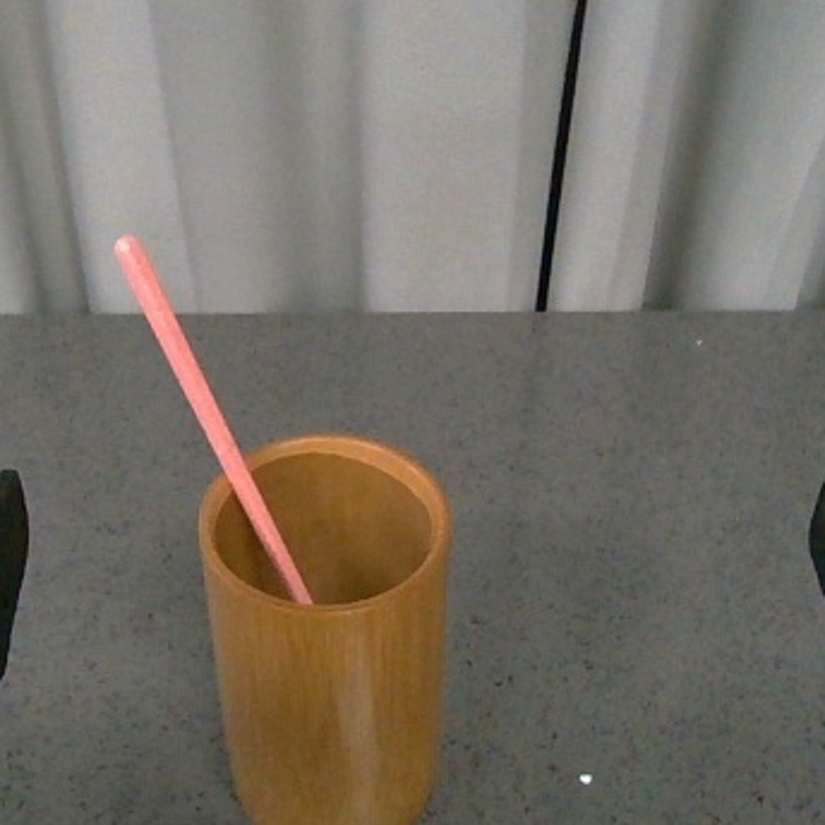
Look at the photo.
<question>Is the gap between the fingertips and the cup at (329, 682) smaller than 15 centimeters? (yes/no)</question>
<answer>no</answer>
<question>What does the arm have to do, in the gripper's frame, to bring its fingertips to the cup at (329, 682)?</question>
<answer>0.6 centimeters left; 18.1 centimeters down; 11.6 centimeters forward</answer>
